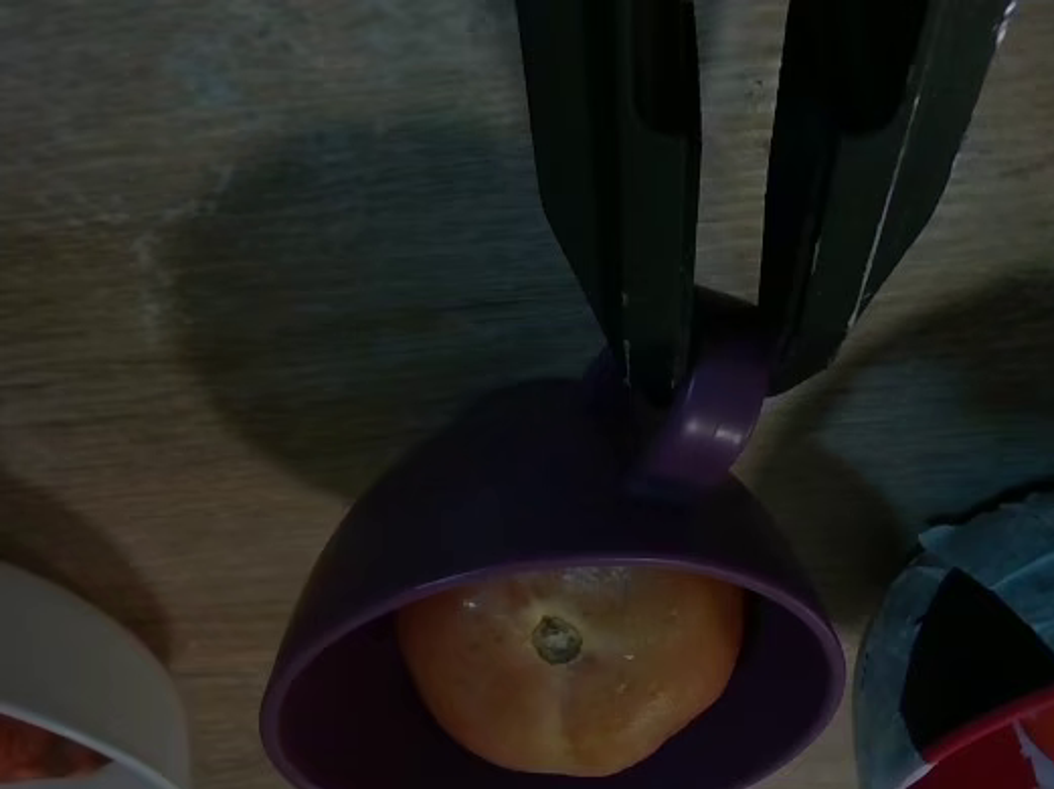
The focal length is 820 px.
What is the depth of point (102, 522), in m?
0.204
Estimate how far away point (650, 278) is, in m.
0.075
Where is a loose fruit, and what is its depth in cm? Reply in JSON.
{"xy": [565, 668], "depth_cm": 15.0}
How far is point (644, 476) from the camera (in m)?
0.101
